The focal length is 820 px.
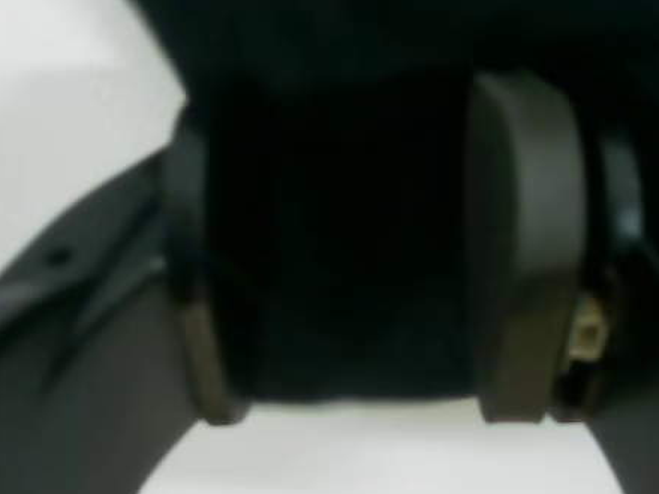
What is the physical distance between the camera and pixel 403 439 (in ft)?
0.503

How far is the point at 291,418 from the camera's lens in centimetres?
16.3

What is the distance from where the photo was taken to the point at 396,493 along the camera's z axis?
0.160 m

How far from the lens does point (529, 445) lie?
142 mm

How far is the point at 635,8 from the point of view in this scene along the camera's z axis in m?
0.097

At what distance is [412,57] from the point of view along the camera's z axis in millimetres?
108

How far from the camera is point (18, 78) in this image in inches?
5.94
